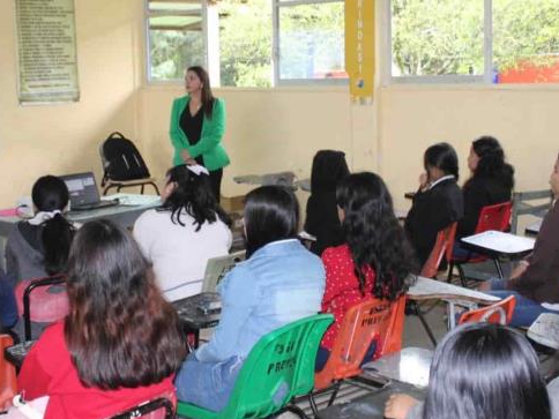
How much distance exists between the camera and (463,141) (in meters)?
6.82

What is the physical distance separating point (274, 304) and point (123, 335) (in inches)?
28.4

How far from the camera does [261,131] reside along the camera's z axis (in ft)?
27.1

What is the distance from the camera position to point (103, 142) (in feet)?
28.4

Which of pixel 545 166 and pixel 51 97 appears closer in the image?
pixel 545 166

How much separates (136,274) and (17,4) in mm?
6562

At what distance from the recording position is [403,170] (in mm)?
7274

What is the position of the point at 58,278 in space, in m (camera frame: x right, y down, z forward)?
(-0.90, 0.28, 3.77)

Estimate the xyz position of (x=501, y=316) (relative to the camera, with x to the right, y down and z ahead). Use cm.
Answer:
(73, 35, 299)

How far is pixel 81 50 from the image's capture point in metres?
8.76

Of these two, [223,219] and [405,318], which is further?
[405,318]

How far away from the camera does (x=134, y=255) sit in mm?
2295

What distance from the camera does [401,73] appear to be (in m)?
7.27

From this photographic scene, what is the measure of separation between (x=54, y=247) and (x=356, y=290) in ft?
4.90

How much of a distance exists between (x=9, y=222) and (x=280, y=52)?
11.7 ft

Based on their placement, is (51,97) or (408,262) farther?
(51,97)

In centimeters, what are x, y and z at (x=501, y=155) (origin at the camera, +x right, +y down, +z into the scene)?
(129, -32, 530)

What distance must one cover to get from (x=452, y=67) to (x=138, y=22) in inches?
146

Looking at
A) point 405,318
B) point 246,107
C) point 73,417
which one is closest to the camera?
point 73,417

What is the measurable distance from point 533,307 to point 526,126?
2.88 m

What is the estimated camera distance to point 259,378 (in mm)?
2726

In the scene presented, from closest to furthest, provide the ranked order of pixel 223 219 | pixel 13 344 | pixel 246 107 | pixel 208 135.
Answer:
pixel 13 344 < pixel 223 219 < pixel 208 135 < pixel 246 107

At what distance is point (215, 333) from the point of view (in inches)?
113
